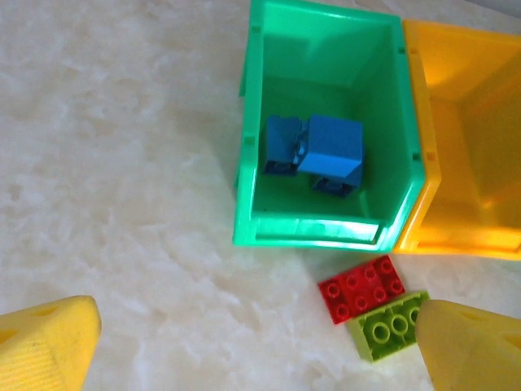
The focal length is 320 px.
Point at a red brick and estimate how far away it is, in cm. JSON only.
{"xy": [362, 287], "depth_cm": 24.0}
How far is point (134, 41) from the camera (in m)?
0.302
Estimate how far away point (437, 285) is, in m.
0.270
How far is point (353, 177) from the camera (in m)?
0.250
